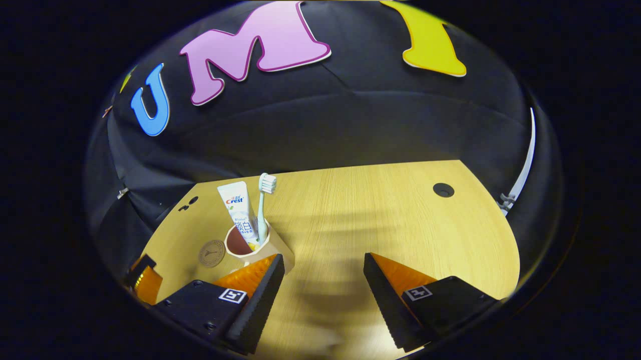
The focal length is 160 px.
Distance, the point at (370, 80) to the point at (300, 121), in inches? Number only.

7.6

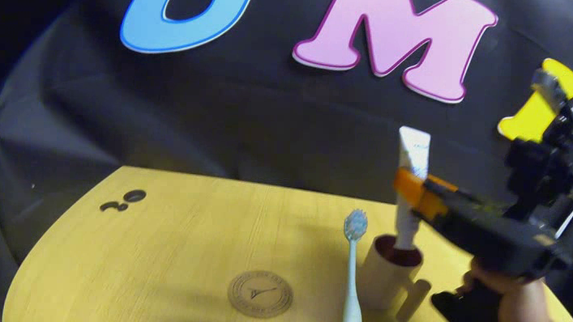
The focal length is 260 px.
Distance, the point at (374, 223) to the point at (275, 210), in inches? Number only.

8.7

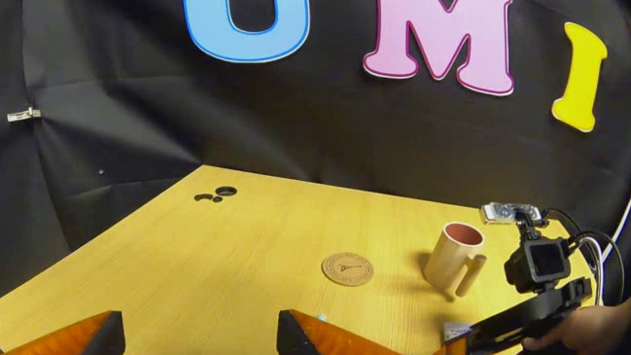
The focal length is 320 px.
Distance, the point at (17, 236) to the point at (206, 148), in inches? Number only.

23.1

